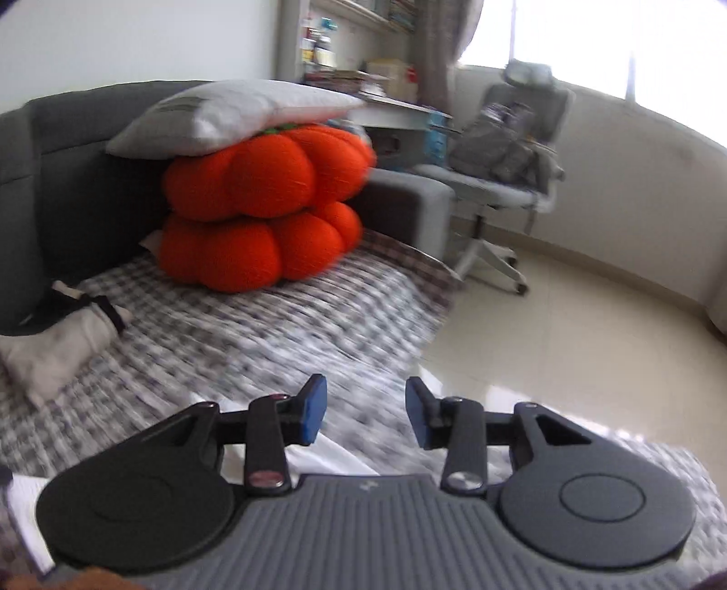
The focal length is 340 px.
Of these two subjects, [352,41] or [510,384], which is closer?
[510,384]

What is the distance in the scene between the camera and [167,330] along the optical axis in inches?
15.79

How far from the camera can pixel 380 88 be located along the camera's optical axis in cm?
115.6

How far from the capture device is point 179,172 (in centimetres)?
45.6

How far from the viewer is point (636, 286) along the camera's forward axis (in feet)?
5.196

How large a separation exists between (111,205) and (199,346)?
16.81 inches

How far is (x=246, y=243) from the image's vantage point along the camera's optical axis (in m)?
0.471

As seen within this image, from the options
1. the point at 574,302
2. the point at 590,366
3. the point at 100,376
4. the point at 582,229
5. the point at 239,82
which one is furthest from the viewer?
the point at 582,229

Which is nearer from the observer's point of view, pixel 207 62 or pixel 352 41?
pixel 207 62

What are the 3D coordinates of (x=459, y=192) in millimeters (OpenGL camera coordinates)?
(366, 420, -1223)

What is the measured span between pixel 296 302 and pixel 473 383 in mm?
644

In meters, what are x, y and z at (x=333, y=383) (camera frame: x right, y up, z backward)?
(-0.030, -0.080, -0.323)

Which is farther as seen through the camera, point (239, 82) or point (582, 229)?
point (582, 229)

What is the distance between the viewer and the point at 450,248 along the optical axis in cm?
174.5

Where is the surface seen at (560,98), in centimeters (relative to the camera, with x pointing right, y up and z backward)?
(87.4, 91.0, -112.2)

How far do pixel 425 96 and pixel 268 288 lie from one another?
68.48 inches

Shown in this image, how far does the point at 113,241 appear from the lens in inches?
21.39

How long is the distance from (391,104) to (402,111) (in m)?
0.147

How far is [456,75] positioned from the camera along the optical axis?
1657 mm

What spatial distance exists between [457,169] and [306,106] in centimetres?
99.9

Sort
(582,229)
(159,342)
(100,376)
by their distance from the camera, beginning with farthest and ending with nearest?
(582,229), (159,342), (100,376)

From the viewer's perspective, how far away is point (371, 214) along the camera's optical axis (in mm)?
671

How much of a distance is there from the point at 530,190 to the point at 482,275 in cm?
47.6
